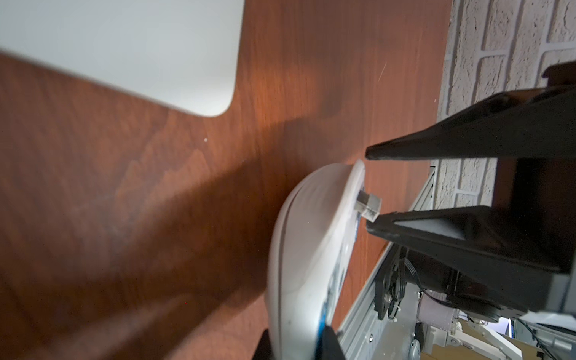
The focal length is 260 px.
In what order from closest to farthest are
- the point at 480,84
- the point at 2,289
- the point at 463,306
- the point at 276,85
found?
the point at 2,289, the point at 276,85, the point at 463,306, the point at 480,84

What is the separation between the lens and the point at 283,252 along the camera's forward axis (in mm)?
96

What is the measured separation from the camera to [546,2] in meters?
0.404

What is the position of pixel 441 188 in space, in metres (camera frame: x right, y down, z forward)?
(0.374, 0.020, 0.605)

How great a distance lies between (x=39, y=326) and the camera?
0.063m

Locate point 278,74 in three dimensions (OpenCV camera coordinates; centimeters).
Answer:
(-0.4, -4.4, 11.6)

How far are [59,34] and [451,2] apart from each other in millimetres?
573

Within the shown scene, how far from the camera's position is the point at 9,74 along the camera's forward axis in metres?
0.053

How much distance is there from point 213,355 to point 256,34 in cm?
12.4

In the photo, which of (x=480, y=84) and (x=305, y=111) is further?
(x=480, y=84)

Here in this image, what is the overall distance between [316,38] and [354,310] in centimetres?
23.1

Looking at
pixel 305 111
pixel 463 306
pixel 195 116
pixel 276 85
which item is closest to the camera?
pixel 195 116

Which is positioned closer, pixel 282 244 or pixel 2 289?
pixel 2 289

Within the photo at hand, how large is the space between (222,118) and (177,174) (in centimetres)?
2.5

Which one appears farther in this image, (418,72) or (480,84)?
(480,84)

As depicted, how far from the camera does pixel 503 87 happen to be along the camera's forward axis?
471 millimetres

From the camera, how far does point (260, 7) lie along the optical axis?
0.102 meters

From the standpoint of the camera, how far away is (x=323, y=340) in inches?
3.41

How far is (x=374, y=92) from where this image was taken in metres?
0.214

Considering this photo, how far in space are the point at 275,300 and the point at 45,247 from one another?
63 millimetres

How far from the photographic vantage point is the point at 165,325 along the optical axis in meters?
0.089

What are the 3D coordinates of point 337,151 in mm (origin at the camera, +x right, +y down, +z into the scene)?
(34, -18, 173)

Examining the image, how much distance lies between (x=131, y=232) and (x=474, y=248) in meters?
0.145
